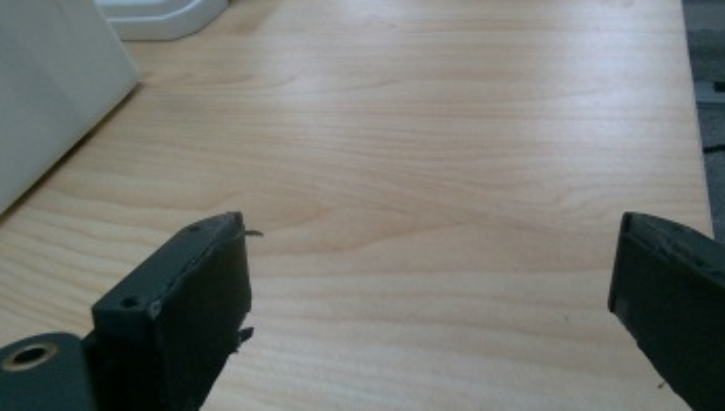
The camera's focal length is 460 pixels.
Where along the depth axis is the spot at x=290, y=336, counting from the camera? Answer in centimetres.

16.4 cm

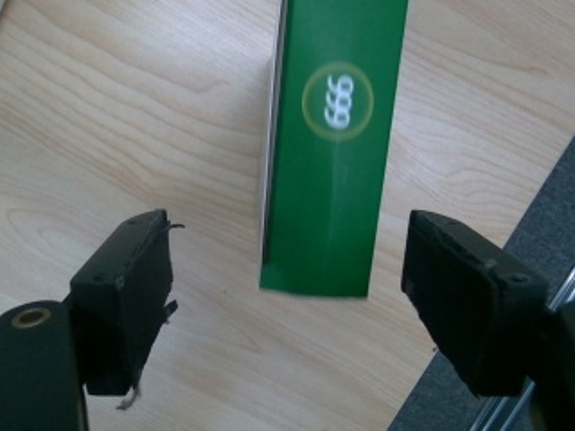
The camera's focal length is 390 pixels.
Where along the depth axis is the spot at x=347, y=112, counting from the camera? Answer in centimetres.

8.9 cm

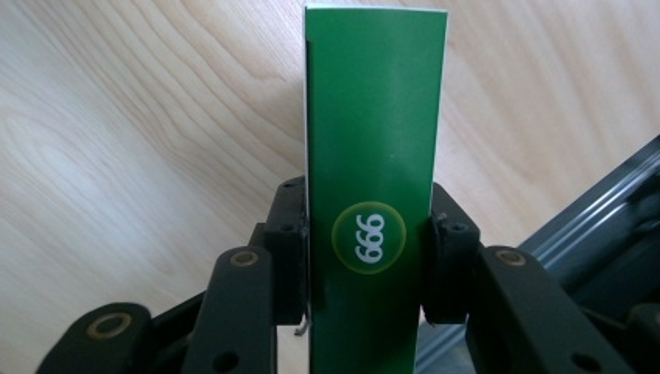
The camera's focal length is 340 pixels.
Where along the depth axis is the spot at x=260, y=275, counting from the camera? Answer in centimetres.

6.6 cm

